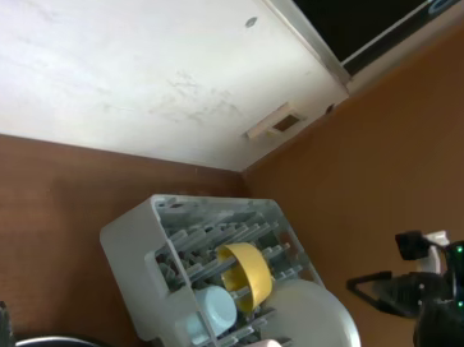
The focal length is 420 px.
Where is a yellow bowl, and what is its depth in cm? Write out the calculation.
Location: (248, 274)
Edge pixels: (233, 244), (258, 305)
Apparent size = sqrt((258 - 233)^2 + (305 - 244)^2) = 66 px
Real size ≈ 10.5 cm
Distance from the camera = focal length * real size / apparent size = 420 * 10.5 / 66 = 66.8 cm
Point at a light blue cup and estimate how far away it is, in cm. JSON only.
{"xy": [217, 302], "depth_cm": 54.6}
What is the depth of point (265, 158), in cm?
117.4
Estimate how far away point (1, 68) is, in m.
0.47
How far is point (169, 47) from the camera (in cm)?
56.8
